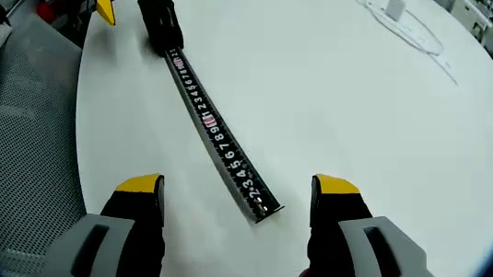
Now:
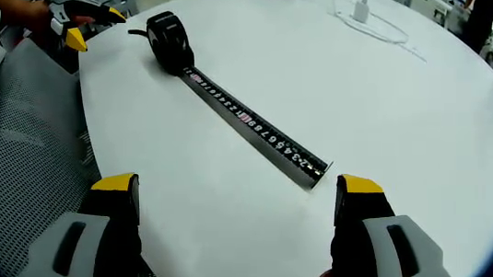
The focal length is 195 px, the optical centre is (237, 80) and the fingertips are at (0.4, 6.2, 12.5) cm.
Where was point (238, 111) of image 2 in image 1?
[205, 112]
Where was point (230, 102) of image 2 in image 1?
[202, 99]
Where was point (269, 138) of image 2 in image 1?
[226, 153]
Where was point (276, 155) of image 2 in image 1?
[227, 176]
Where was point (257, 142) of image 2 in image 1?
[213, 154]
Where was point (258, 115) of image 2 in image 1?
[223, 121]
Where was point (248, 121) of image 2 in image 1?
[211, 127]
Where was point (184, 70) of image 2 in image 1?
[170, 52]
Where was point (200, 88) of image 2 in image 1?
[177, 77]
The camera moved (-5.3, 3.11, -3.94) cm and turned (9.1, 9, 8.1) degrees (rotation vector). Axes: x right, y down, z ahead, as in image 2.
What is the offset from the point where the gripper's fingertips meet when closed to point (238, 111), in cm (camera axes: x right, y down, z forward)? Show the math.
In image 1: (205, 112)
Lens distortion: small
Without the rotation = (205, 112) rotated by (-9.1, -9, -8.1) degrees = (178, 154)
Parallax in x = 178 - 238 = -60 px
Pixels from centre = 178 - 237 = -59 px
Depth = (focal length × move right - pixels from centre × move ahead) / parallax = (195 × (-5.3) - (-59) × (-3.94)) / (-60) = (-1033.5 - 232.46) / (-60) = -1265.96 / (-60) = 21.1 cm
Right of the camera = (x - centre x) × depth / focal length = (238 - 237) × 21.1 / 195 = 0.1 cm
Down from the camera = (y - centre y) × depth / focal length = (111 - 80) × 21.1 / 195 = 3.4 cm
Offset = (right, down, depth) - fingertips = (0.1, 3.4, 21.1) - (0.4, 6.2, 12.5) = (-0.3, -2.8, 8.6) cm
Between the fingers? no
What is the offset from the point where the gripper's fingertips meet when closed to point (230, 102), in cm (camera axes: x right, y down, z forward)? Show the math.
In image 1: (202, 99)
Lens distortion: small
Without the rotation = (202, 99) rotated by (-9.1, -9, -8.1) degrees = (173, 140)
Parallax in x = 173 - 230 = -57 px
Pixels from centre = 173 - 237 = -64 px
Depth = (focal length × move right - pixels from centre × move ahead) / parallax = (195 × (-5.3) - (-64) × (-3.94)) / (-57) = (-1033.5 - 252.16) / (-57) = -1285.66 / (-57) = 22.6 cm
Right of the camera = (x - centre x) × depth / focal length = (230 - 237) × 22.6 / 195 = -0.8 cm
Down from the camera = (y - centre y) × depth / focal length = (102 - 80) × 22.6 / 195 = 2.5 cm
Offset = (right, down, depth) - fingertips = (-0.8, 2.5, 22.6) - (0.4, 6.2, 12.5) = (-1.2, -3.7, 10.1) cm
Between the fingers? no
